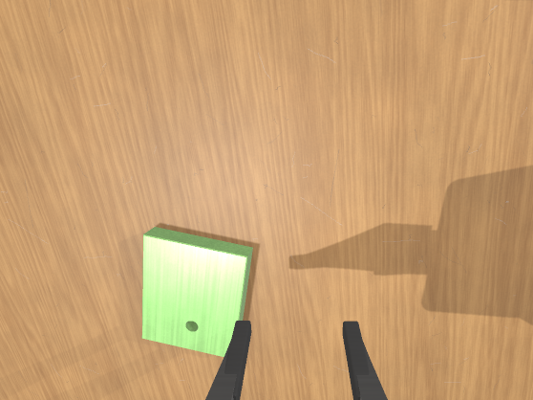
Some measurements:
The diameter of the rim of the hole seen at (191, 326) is 7 mm.
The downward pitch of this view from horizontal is 71 degrees.
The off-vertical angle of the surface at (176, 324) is 90 degrees.
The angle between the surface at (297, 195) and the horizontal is 0 degrees.
